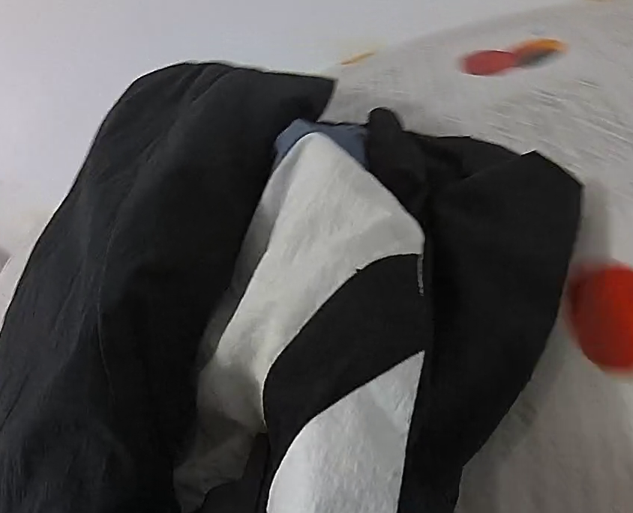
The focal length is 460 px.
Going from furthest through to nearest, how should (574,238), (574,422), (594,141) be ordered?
1. (594,141)
2. (574,238)
3. (574,422)

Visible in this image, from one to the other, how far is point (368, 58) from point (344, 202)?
32.5 centimetres

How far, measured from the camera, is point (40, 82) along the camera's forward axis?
0.429 meters

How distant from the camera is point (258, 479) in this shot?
0.088 metres

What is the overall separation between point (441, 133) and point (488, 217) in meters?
0.124

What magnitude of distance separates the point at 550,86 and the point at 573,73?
0.024m

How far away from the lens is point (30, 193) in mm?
544

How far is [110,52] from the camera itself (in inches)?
16.07

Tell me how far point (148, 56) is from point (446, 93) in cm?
29.4

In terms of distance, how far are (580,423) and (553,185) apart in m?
0.091

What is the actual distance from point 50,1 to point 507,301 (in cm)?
48.8

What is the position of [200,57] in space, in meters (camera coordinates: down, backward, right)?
(-0.197, -0.412, -0.111)

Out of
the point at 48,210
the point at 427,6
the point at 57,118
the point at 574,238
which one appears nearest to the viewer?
the point at 574,238

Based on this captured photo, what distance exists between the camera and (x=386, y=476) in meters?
0.078

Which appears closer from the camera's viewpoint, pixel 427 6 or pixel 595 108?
pixel 595 108

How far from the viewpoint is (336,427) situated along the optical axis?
0.083m

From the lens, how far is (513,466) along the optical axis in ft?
0.410

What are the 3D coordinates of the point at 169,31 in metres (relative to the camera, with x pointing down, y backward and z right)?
(-0.222, -0.393, -0.140)

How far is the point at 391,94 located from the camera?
12.80 inches

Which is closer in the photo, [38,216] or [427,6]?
[427,6]

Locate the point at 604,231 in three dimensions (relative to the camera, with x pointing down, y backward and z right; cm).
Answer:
(-1.4, -16.2, 11.6)

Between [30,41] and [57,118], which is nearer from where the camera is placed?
[30,41]

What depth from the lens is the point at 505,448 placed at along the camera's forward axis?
5.12 inches
